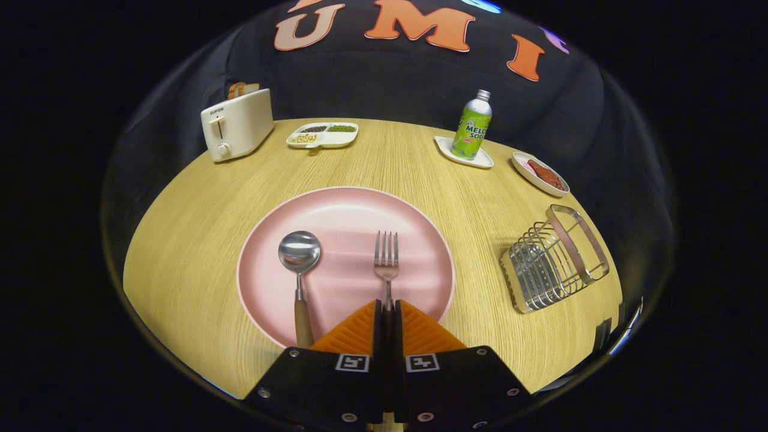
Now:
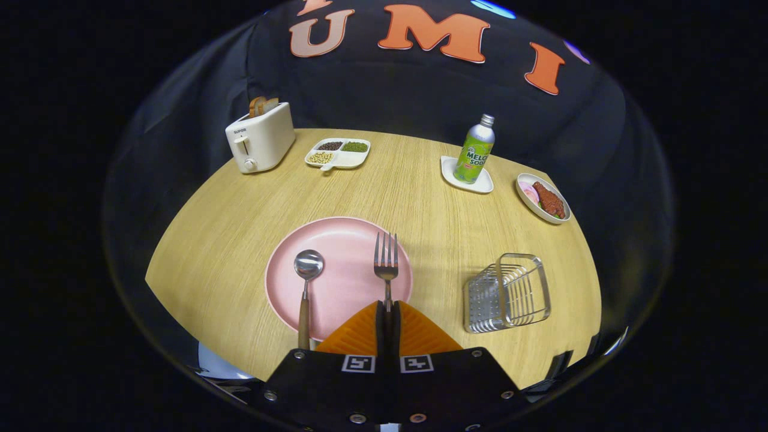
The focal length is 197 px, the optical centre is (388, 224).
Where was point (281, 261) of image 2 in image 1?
[261, 248]
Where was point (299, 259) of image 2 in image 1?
[285, 244]
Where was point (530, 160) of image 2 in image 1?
[516, 144]
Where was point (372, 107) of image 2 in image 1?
[354, 95]
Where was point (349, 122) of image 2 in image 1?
[329, 111]
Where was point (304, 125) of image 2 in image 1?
[284, 118]
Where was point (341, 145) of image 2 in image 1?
[325, 128]
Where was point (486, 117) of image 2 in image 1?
[482, 92]
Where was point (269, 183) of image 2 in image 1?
[244, 168]
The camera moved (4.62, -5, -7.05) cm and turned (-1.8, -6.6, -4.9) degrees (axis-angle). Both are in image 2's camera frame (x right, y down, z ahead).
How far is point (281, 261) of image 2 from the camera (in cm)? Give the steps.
Same point in image 1: (261, 248)
Lens distortion: too large to triangulate
Depth by eye ≈ 25.5 cm
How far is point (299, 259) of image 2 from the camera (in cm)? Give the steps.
Same point in image 1: (285, 244)
Lens distortion: too large to triangulate
Depth by eye ≈ 26.2 cm
